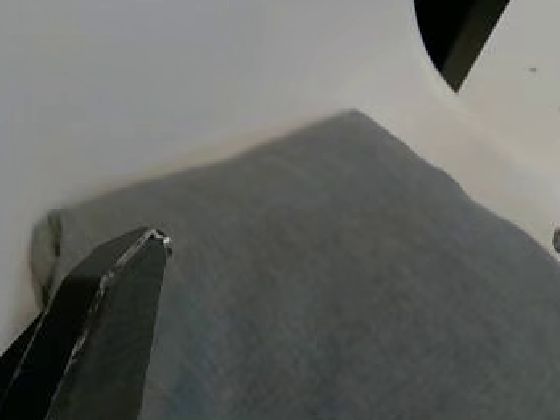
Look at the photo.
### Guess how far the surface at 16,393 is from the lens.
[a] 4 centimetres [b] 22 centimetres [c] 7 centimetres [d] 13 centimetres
[c] 7 centimetres

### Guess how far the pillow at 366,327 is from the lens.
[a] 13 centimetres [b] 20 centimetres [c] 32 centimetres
[c] 32 centimetres

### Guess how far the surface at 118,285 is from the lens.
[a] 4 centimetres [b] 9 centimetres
[b] 9 centimetres

